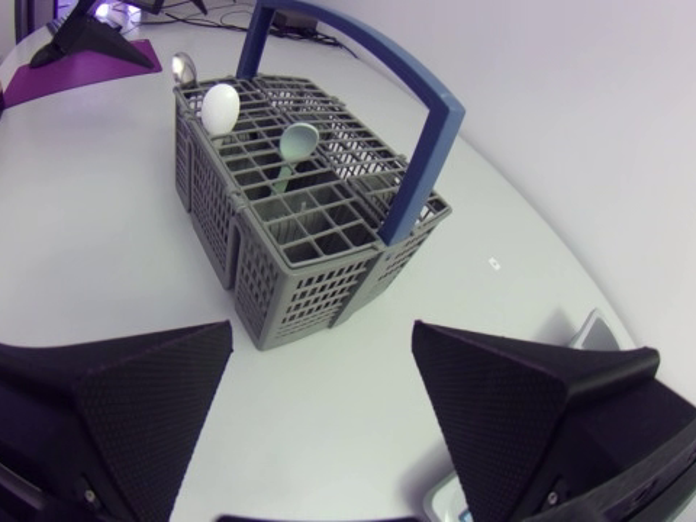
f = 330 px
Question: Can you see whether the point at (434, 109) or the point at (167, 12) is farther from the camera? Reply in plain English.
Answer: Comparing how far the point at (434, 109) and the point at (167, 12) are from the camera, the farther is the point at (167, 12).

Question: Check which of the metal spoon at pixel (183, 65) and the point at (482, 131) is farther from the camera. Reply in plain English.
Answer: Of the two, the metal spoon at pixel (183, 65) and the point at (482, 131), the farther is the point at (482, 131).

Question: If you measured from the camera, would the point at (428, 35) or the point at (276, 208) be closer? Reply in plain English.
Answer: Comparing the point at (428, 35) and the point at (276, 208), the smaller distance from the camera belongs to the point at (276, 208).

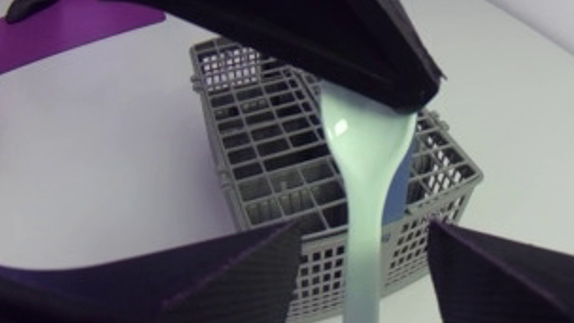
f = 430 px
Question: Can you see whether the pale utensil at pixel (371, 159) or the point at (386, 263) is farther from the camera? Reply in plain English.
Answer: Comparing how far the pale utensil at pixel (371, 159) and the point at (386, 263) are from the camera, the farther is the point at (386, 263).

Question: Check which of the point at (14, 34) and the point at (174, 148) is farther from the camera. Reply in plain English.
Answer: Of the two, the point at (14, 34) and the point at (174, 148), the farther is the point at (14, 34).

Question: If you measured from the camera, would the point at (508, 235) or the point at (525, 161) be closer? Reply in plain English.
Answer: Comparing the point at (508, 235) and the point at (525, 161), the smaller distance from the camera belongs to the point at (508, 235).

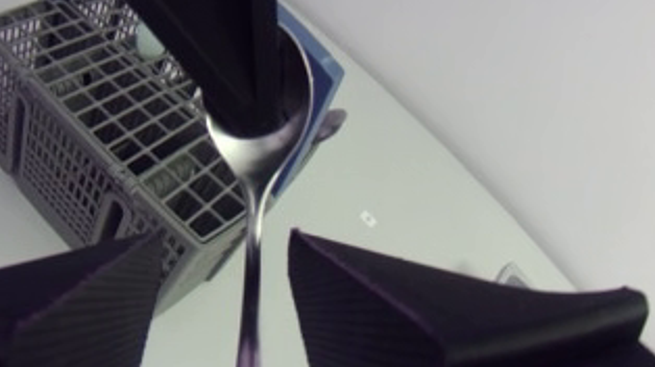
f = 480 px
Question: Can you see whether the point at (578, 40) or the point at (389, 96) is farther from the camera? Reply in plain English.
Answer: Comparing how far the point at (578, 40) and the point at (389, 96) are from the camera, the farther is the point at (389, 96).

Question: Check which of the point at (499, 251) and the point at (155, 357) is farther from the camera. Reply in plain English.
Answer: Of the two, the point at (499, 251) and the point at (155, 357), the farther is the point at (499, 251).

Question: If you measured from the camera, would the point at (178, 330) or the point at (443, 209) be closer? Reply in plain English.
Answer: Comparing the point at (178, 330) and the point at (443, 209), the smaller distance from the camera belongs to the point at (178, 330).

